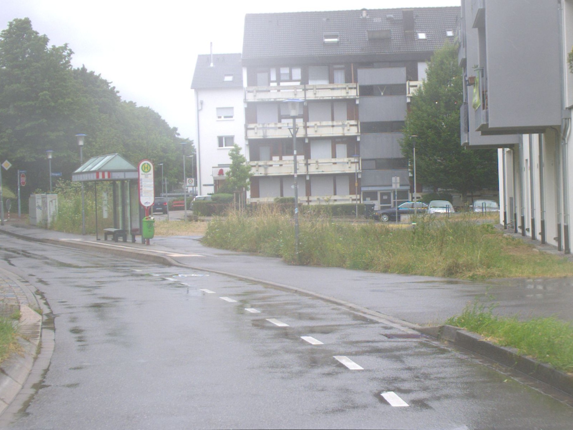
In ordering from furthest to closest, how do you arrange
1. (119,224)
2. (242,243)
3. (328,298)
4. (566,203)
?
(119,224), (242,243), (566,203), (328,298)

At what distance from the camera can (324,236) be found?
31697mm

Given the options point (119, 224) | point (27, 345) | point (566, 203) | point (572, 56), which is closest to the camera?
point (27, 345)

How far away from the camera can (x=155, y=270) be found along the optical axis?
96.3ft

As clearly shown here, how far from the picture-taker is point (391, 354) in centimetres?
1201

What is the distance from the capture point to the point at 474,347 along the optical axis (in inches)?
484

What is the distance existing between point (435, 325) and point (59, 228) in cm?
4651

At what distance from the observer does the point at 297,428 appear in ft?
27.2

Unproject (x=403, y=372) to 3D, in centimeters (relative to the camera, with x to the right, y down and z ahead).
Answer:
(103, 137, 1076)

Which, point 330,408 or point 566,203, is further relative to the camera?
point 566,203

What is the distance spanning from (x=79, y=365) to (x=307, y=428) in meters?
4.15

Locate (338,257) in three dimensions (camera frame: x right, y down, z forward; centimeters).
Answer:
(130, 104, 3041)

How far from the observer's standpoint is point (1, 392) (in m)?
9.51

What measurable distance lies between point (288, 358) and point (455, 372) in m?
1.81

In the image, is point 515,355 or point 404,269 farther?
point 404,269

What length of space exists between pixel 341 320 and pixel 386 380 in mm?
5568

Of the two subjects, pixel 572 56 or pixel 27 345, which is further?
pixel 572 56

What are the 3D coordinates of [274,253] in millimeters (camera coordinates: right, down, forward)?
(-323, 1056, 33722)

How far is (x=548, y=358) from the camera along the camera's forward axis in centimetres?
1034

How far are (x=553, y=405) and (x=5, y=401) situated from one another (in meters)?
4.57

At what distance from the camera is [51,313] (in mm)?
17546

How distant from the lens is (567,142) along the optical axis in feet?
103

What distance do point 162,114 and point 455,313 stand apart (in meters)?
38.7
